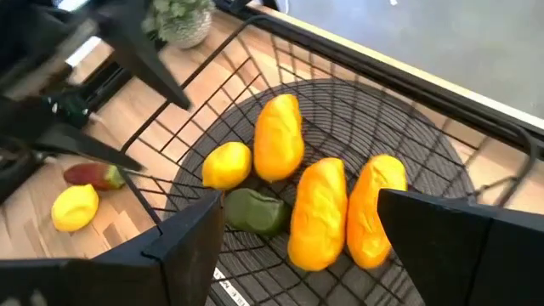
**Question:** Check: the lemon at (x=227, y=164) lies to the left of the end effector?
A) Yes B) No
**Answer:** A

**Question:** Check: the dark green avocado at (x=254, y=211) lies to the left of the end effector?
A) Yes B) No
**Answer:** A

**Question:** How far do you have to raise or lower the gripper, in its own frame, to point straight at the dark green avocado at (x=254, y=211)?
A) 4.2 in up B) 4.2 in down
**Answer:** B

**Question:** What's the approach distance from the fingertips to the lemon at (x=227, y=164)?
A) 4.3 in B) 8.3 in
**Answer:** B

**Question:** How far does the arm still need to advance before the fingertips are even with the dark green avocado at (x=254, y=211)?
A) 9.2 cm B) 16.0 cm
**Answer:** B

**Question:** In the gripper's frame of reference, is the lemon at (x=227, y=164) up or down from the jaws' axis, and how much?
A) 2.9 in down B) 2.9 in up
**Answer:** A

